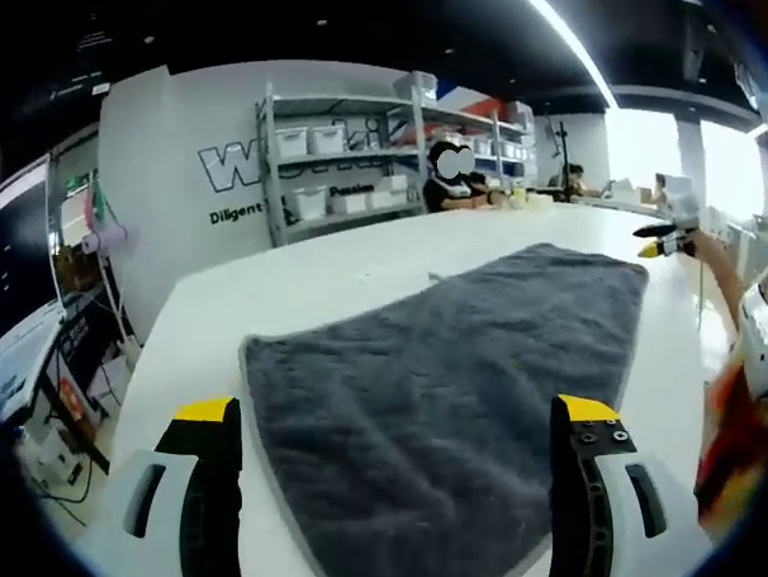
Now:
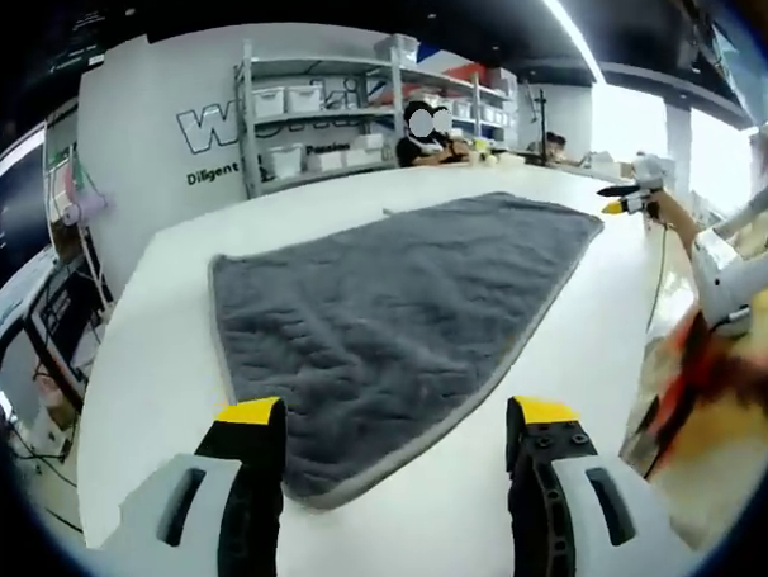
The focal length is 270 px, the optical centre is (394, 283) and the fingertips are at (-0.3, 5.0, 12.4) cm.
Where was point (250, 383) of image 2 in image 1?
[320, 523]
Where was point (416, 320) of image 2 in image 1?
[499, 438]
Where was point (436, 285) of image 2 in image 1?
[513, 387]
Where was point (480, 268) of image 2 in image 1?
[553, 356]
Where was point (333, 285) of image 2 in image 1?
[397, 388]
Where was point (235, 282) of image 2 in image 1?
[275, 373]
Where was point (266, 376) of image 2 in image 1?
[338, 516]
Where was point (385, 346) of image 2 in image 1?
[473, 478]
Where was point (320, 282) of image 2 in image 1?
[380, 382]
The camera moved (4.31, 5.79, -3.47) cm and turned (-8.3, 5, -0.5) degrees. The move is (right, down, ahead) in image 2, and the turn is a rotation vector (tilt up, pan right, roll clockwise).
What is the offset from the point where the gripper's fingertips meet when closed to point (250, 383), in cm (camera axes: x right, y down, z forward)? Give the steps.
In image 1: (320, 523)
Lens distortion: too large to triangulate
Estimated depth ≈ 16.0 cm
Right of the camera ≈ -10.1 cm
Down from the camera ≈ 7.0 cm
From the fingertips = (right, down, depth) - fingertips = (-10.1, 7.0, 16.0) - (-0.3, 5.0, 12.4) = (-9.8, 2.0, 3.6) cm
Between the fingers? no
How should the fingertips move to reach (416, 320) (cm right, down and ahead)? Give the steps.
In image 1: (499, 438)
Lens distortion: too large to triangulate
Estimated depth ≈ 21.6 cm
Right of the camera = (x - centre x) × depth / focal length = (416 - 394) × 21.6 / 270 = 1.8 cm
Down from the camera = (y - centre y) × depth / focal length = (320 - 283) × 21.6 / 270 = 3.0 cm
From the fingertips = (right, down, depth) - fingertips = (1.8, 3.0, 21.6) - (-0.3, 5.0, 12.4) = (2.1, -2.0, 9.2) cm
Between the fingers? no
